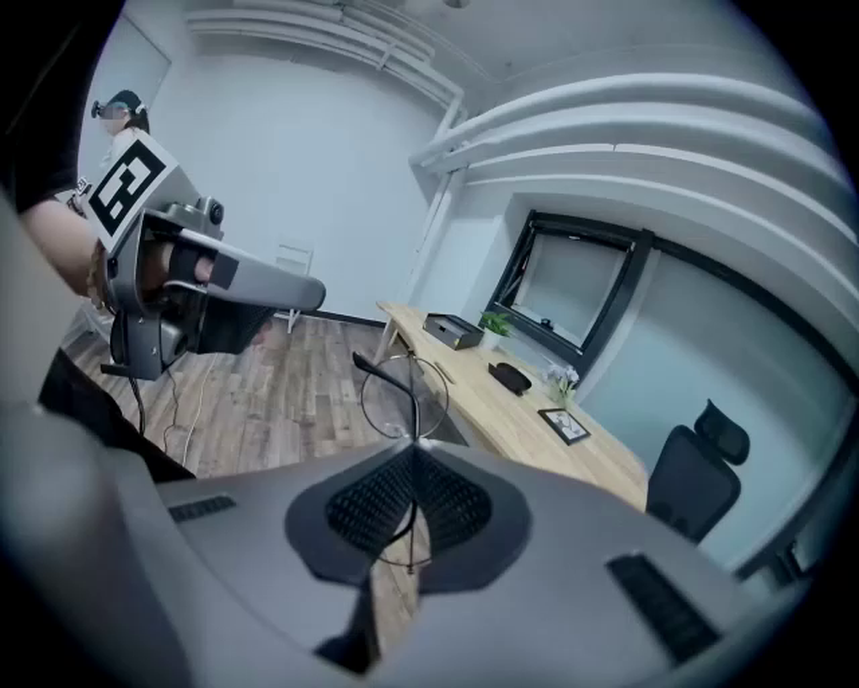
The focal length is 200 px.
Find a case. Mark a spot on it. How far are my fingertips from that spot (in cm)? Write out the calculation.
Where the fingertips would meet: pixel (410, 436), depth ≈ 10.7 cm
Case: pixel (510, 378), depth ≈ 72.4 cm
Forward = object depth - fingertip depth = 72.4 - 10.7 = 61.7 cm
Right of the fingertips ≈ 33.8 cm
Down from the fingertips ≈ 8.6 cm
Total distance = √(forward² + right² + down²) = √(61.7² + 33.8² + 8.6²) = 70.9 cm
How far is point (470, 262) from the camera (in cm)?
162.4
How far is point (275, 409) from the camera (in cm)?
100.8
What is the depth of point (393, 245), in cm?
211.6
